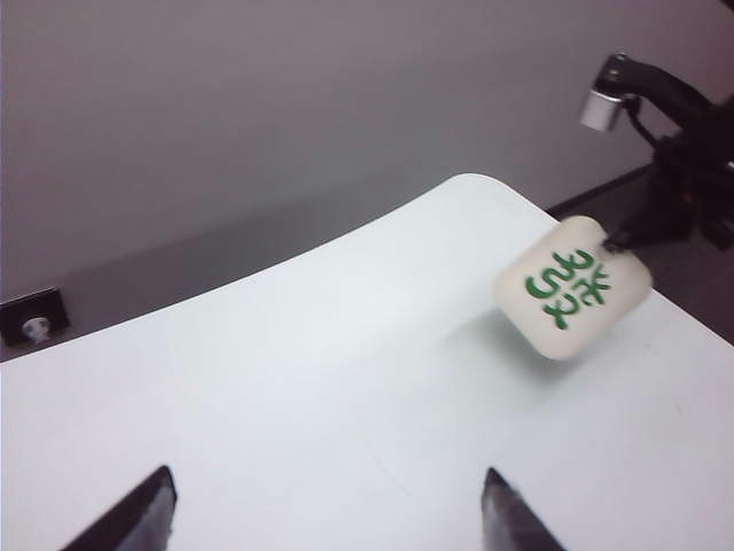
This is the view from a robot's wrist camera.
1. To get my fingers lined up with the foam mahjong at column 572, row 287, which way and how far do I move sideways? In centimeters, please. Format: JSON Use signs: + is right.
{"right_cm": 15.4}
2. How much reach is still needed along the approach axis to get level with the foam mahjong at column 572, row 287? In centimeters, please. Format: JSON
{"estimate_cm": 27.6}
